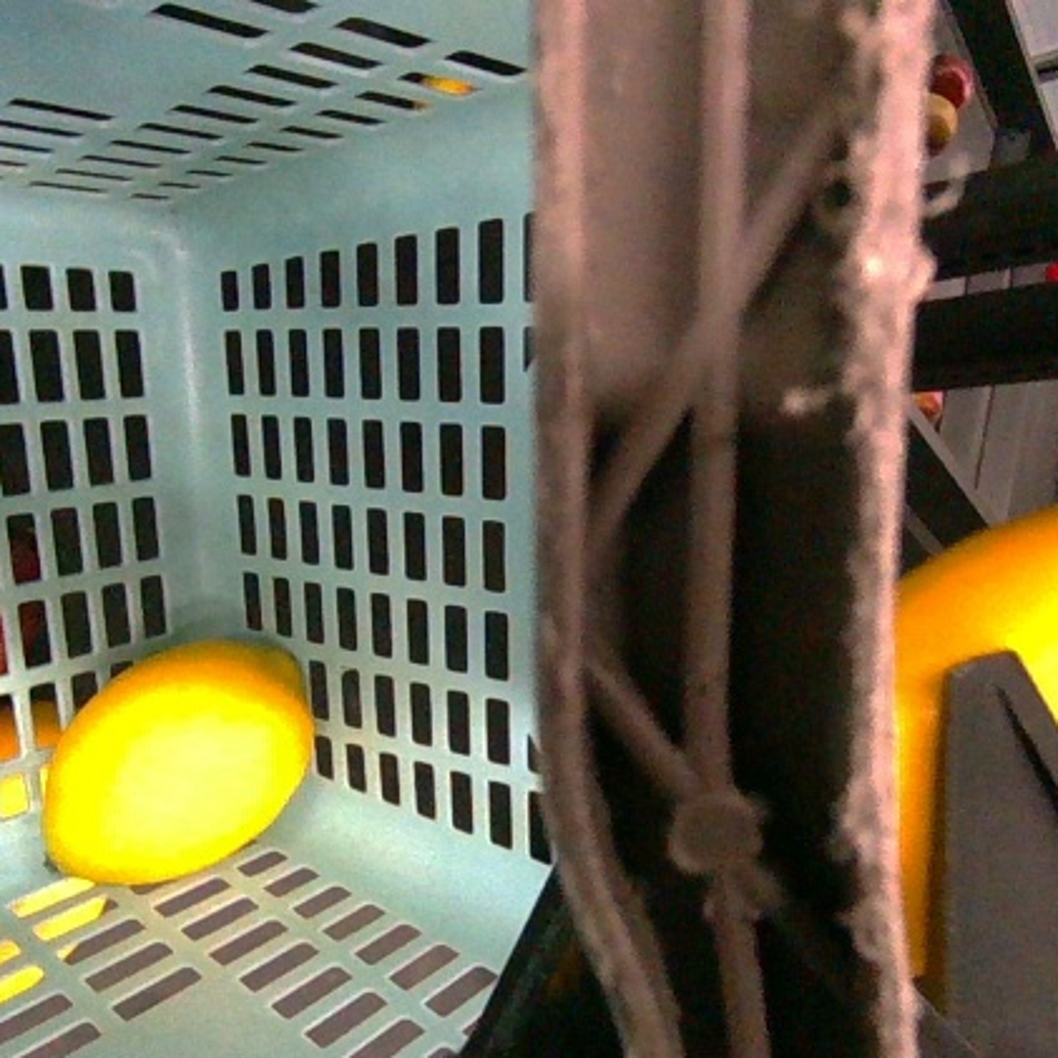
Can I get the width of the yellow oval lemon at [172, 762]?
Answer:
roughly 7.7 centimetres
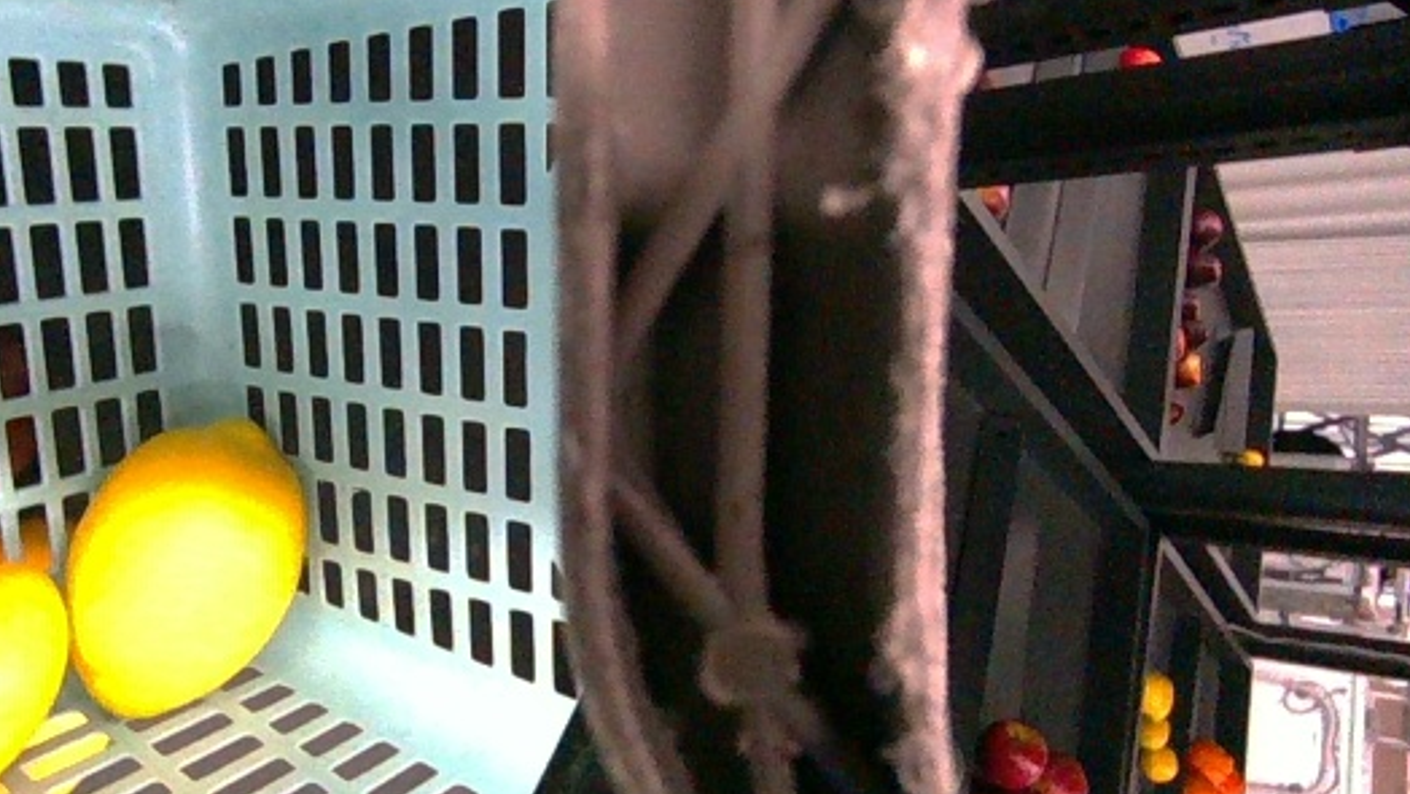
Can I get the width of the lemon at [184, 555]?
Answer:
roughly 8.1 centimetres
